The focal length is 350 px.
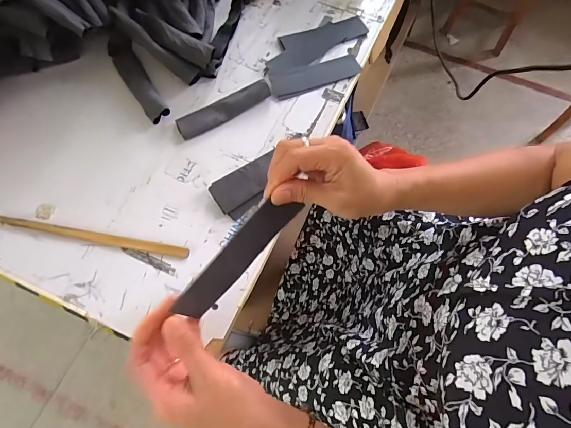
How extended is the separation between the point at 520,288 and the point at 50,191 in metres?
0.578

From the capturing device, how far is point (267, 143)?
1.721ft

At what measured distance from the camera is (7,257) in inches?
18.75

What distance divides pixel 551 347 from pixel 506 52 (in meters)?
1.917

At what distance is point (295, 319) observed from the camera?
2.637 feet

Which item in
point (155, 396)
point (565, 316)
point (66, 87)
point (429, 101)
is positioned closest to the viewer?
point (565, 316)

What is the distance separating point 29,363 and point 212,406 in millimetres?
1180

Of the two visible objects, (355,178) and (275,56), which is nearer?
(355,178)

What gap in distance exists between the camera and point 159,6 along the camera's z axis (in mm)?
568

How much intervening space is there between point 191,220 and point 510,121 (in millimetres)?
1497

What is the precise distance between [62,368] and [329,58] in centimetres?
121.2

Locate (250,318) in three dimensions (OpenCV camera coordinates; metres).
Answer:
(-0.099, 0.305, 1.023)

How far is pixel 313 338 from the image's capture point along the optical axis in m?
0.654

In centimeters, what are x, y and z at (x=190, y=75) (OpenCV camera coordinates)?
(-14.5, -21.4, 55.0)

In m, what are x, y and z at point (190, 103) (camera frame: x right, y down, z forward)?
(-0.147, -0.173, 0.559)

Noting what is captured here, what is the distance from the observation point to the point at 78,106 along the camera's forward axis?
58.2cm

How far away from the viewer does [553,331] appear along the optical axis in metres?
0.205

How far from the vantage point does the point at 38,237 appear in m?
0.483

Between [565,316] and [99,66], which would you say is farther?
[99,66]

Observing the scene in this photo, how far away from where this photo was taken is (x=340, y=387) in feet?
1.652

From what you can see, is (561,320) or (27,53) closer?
(561,320)

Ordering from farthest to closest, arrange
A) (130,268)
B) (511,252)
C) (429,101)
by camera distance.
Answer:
(429,101), (130,268), (511,252)

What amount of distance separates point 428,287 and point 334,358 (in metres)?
0.224
